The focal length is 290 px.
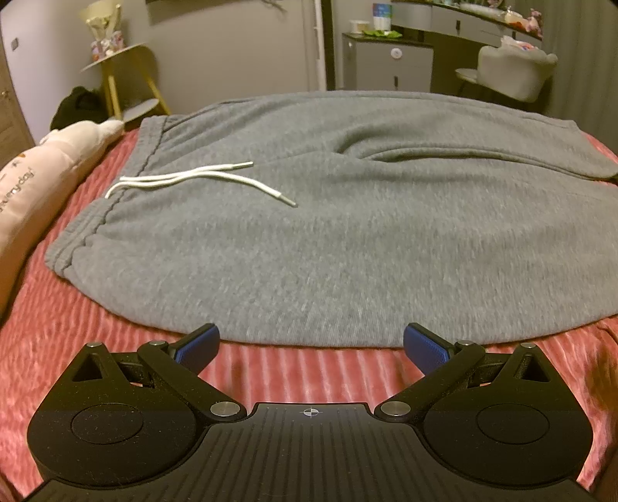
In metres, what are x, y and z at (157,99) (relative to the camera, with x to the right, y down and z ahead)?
(-1.061, -1.088, 1.560)

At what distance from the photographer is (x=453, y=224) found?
275mm

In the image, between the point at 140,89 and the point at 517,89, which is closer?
the point at 517,89

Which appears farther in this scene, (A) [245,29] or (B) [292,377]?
(A) [245,29]

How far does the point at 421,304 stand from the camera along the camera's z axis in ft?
0.761

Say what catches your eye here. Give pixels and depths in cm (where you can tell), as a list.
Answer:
- cream plush pillow [50,170]
- pink ribbed bedspread [96,316]: 23.5 cm
- white drawstring [194,172]: 34.4 cm

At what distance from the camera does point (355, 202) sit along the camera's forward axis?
0.982ft

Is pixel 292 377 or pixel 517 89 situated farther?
pixel 517 89

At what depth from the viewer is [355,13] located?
128.5 centimetres

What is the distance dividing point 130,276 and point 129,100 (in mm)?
2132

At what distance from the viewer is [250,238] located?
276 millimetres

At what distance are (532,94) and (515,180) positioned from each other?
1.421 meters

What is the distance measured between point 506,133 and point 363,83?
3.818 ft

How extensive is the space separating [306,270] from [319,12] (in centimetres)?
163.5

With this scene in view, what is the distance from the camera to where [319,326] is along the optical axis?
221 millimetres

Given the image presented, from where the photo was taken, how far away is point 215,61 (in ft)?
5.023

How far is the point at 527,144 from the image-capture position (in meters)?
0.404

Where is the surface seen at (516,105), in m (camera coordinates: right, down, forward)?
(1.210, -0.894, 1.208)
